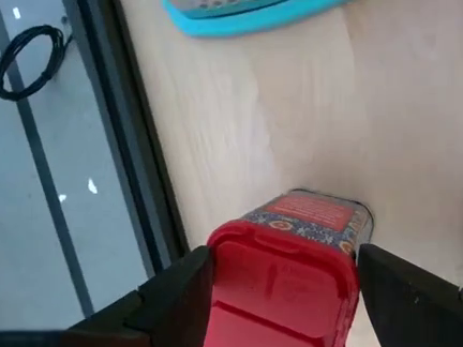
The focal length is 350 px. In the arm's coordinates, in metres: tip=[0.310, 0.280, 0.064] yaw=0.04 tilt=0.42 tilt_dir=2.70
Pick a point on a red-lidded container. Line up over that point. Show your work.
Red-lidded container: pixel (285, 284)
Where the gripper would land: (283, 256)
Error right in the picture ≈ 0.005 m
Error up in the picture ≈ -0.003 m
Picture right, in the arm's axes = (cos(yaw), sin(yaw)) = (cos(0.04), sin(0.04)) = (0.999, 0.040)
Picture up, in the arm's axes = (-sin(yaw), cos(yaw)) = (-0.040, 0.999)
Move = error right × picture right + error up × picture up = 0.005 × (0.999, 0.040) + (-0.003) × (-0.040, 0.999) = (0.005, -0.003) m
Target = tip + move = (0.310, 0.280) + (0.005, -0.003) = (0.315, 0.277) m
Distance to move = √(0.005² + (-0.003)²) = 0.006 m
Lined up before the move (within 0.02 m)? 0.006 < 0.02, so yes
